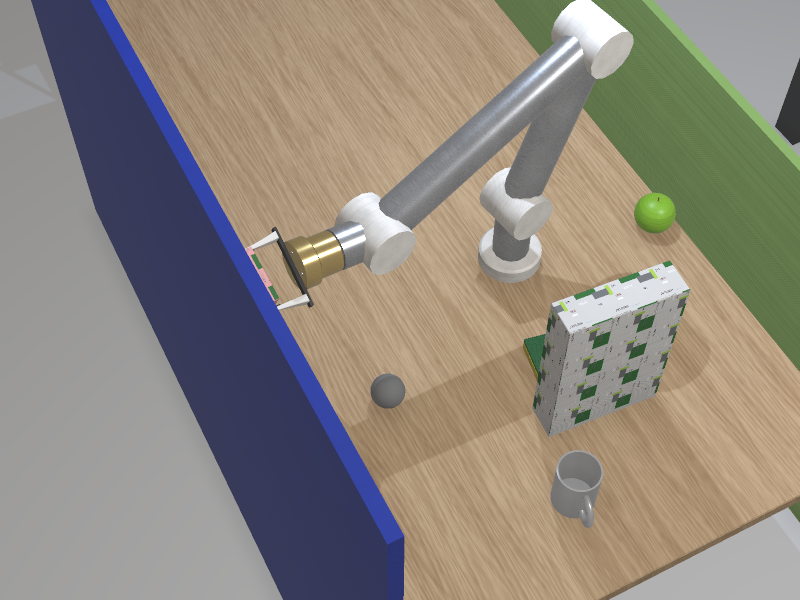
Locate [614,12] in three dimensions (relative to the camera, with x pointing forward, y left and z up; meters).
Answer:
(2.523, -0.435, 0.583)

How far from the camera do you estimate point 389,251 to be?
1813mm

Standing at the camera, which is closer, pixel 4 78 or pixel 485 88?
pixel 485 88

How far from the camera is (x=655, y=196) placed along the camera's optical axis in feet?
7.240

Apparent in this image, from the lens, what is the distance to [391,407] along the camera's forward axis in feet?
6.584

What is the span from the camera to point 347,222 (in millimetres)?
1817

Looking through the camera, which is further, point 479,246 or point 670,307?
point 479,246

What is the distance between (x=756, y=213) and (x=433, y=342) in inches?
27.26

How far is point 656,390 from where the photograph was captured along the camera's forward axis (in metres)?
2.030

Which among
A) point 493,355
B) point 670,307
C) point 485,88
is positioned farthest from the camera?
point 485,88

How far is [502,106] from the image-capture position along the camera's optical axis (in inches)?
72.17

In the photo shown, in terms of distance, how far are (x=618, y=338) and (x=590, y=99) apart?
1.061 m

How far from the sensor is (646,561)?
187.8 centimetres

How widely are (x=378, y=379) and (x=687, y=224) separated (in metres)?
0.900

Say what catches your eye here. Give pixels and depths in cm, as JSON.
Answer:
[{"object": "mug", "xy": [578, 478], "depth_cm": 195.2}]

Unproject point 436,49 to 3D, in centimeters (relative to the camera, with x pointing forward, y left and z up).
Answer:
(251.5, -7.4, 50.6)

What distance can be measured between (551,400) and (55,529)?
122.1 cm

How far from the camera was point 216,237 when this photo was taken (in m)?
1.531
